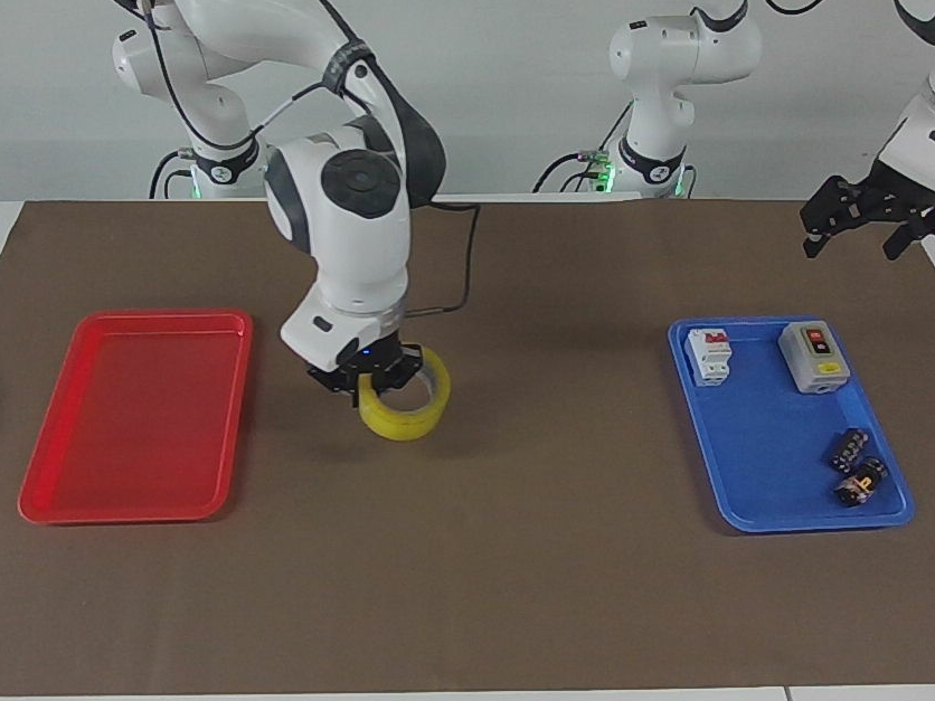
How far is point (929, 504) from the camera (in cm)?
91.9
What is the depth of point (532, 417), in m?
0.990
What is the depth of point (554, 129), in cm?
191.1
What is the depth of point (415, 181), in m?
0.674
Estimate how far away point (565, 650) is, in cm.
80.8
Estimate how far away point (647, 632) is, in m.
0.823
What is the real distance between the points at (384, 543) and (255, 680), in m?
0.210
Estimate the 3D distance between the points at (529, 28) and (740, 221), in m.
0.766
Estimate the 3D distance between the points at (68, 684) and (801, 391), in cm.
103.1
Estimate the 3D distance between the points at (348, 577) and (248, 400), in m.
0.293
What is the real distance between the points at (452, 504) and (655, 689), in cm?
31.9
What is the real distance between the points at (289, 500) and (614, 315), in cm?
57.3
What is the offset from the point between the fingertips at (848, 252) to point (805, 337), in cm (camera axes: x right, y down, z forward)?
8.8, 9.6, 25.7
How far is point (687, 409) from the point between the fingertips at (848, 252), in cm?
31.5
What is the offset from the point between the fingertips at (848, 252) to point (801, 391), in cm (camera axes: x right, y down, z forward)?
8.0, 17.7, 25.5
